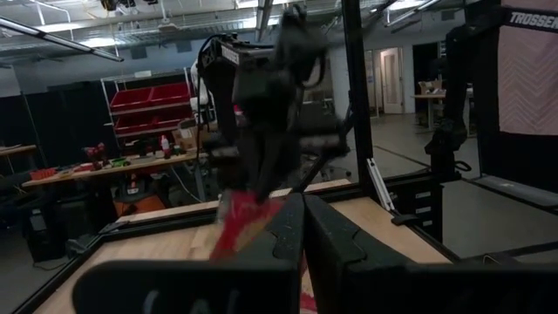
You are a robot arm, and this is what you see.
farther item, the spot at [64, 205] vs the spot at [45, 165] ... spot at [45, 165]
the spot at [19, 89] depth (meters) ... 4.58
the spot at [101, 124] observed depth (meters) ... 3.94
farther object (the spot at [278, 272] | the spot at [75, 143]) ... spot at [75, 143]
